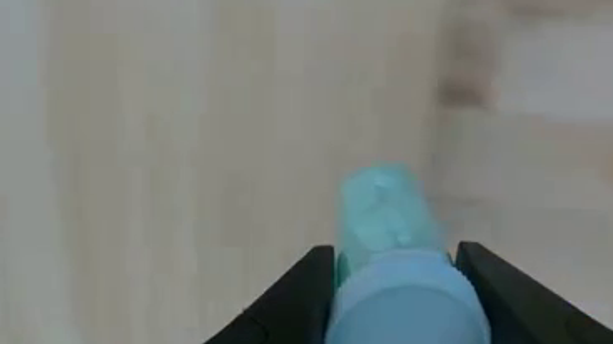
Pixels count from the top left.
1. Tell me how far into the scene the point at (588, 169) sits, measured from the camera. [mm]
231 mm
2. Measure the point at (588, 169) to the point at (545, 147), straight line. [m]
0.02 m
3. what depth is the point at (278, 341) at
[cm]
7 cm
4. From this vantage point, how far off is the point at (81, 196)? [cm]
22 cm
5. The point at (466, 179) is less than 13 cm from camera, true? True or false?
False
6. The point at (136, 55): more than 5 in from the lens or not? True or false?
True
